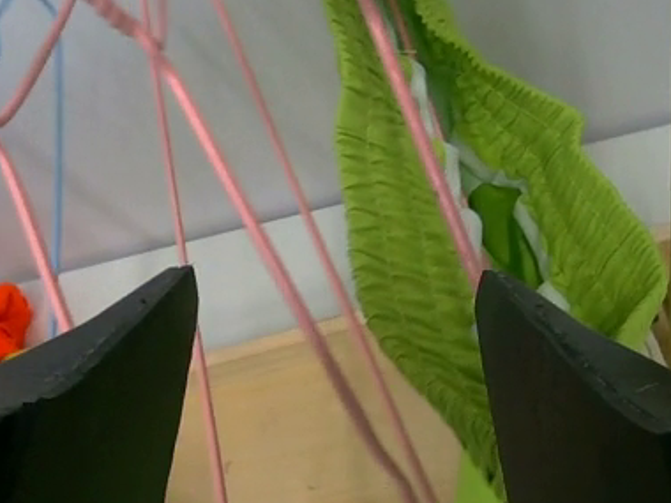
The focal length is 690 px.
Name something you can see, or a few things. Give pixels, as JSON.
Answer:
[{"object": "pink wires", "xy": [292, 265]}, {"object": "ribbed waistband", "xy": [424, 177]}]

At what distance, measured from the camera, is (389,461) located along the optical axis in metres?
0.60

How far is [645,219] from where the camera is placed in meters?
0.66

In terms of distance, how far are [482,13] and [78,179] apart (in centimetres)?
46.5

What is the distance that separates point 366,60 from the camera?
0.28 metres

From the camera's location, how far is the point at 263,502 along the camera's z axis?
0.65 metres

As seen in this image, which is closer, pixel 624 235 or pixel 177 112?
pixel 624 235

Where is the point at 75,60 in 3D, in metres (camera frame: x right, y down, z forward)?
(-0.237, -0.174, 0.613)

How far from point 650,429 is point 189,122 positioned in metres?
0.66

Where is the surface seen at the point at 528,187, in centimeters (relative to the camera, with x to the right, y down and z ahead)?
(9.9, -3.3, 35.2)

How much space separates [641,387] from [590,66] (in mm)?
618

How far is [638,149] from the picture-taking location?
70.5 centimetres

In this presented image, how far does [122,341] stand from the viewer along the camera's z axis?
0.10m

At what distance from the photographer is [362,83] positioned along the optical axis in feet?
0.89

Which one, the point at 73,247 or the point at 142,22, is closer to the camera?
the point at 142,22

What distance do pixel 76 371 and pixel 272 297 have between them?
681 mm

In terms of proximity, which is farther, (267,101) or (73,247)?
(73,247)

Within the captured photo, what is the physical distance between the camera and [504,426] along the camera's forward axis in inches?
5.21
